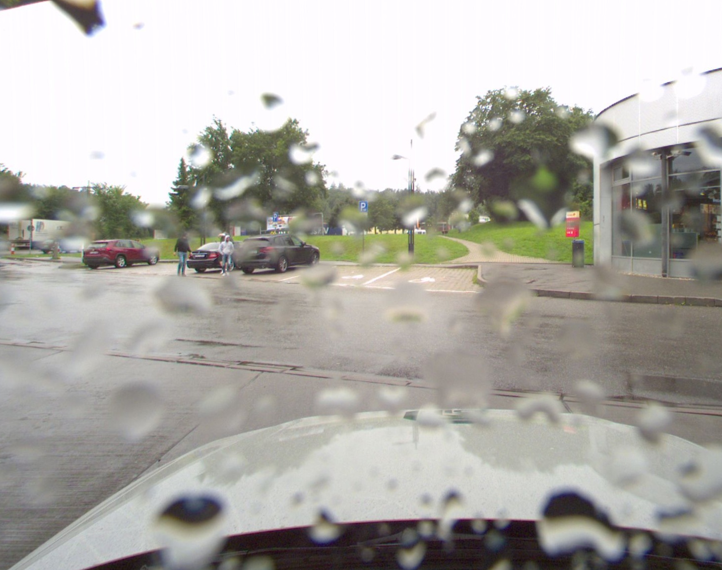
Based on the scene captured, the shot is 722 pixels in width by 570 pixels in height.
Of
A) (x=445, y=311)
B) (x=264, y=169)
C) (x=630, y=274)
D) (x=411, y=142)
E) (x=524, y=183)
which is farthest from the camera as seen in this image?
(x=264, y=169)

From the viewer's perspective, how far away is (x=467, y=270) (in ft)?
58.8

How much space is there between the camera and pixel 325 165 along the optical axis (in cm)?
5527

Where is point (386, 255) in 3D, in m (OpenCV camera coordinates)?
(1.51, -1.64, 26.75)

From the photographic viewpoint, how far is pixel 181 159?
1970 inches

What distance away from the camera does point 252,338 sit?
7653 millimetres

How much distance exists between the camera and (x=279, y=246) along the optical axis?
21.2 m

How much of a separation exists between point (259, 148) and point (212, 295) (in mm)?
33342

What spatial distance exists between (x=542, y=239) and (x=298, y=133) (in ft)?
107

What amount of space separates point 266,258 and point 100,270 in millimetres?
13660

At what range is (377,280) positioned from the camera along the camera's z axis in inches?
646

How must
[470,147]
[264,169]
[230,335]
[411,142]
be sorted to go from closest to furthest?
[230,335]
[411,142]
[470,147]
[264,169]

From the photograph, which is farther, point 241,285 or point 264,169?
point 264,169

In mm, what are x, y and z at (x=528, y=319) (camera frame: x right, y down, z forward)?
(2835, 591, 7914)

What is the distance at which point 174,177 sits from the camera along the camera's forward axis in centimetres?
4997

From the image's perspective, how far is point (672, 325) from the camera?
23.2 feet

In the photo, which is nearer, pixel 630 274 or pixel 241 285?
pixel 630 274

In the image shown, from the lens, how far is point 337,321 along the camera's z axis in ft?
28.6

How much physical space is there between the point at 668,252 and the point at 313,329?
10.5 m

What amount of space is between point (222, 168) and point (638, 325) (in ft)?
183

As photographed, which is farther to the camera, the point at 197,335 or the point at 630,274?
the point at 630,274

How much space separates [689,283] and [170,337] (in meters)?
11.0

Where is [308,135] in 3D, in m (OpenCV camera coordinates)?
(-5.84, -17.10, 55.78)
